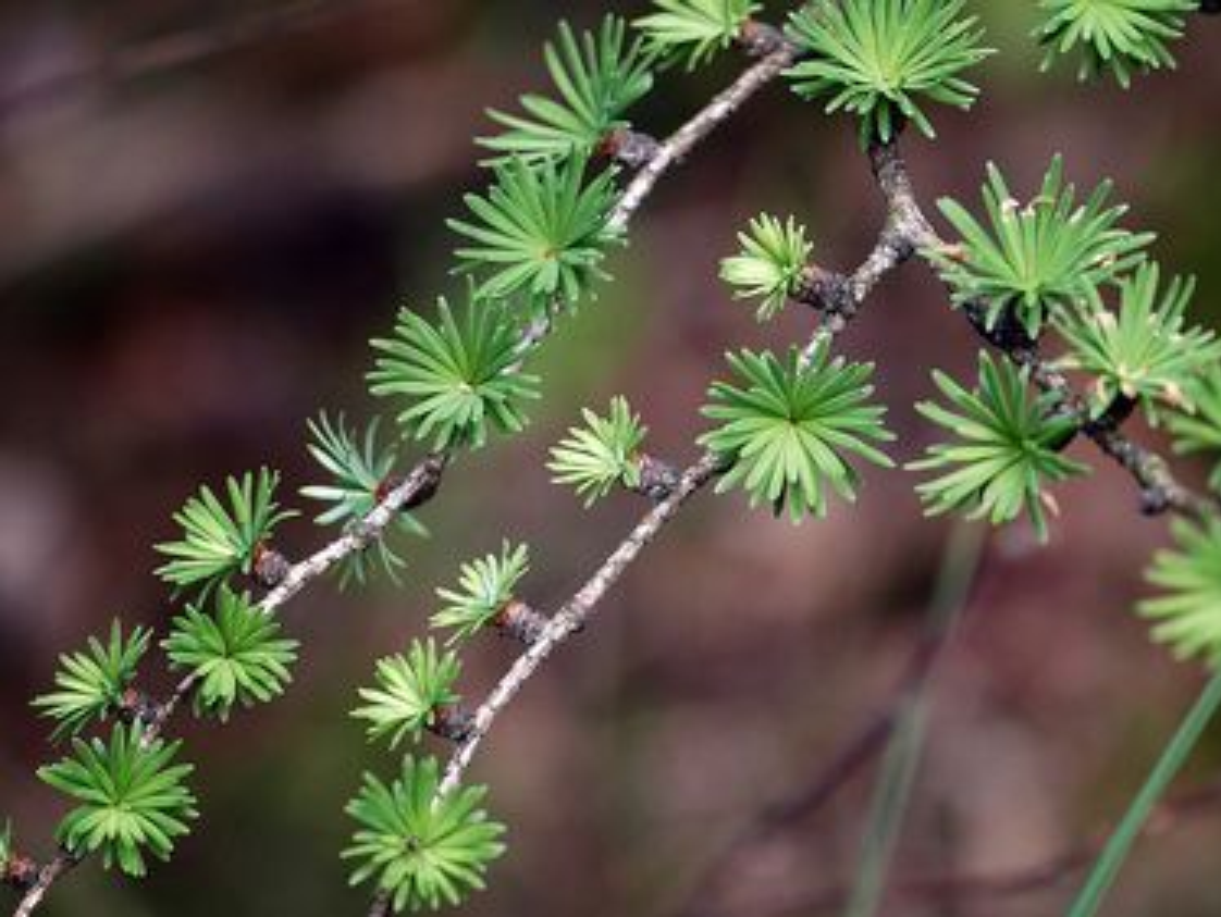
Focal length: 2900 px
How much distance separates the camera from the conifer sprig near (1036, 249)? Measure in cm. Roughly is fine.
36 cm
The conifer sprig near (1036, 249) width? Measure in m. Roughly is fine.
0.03 m
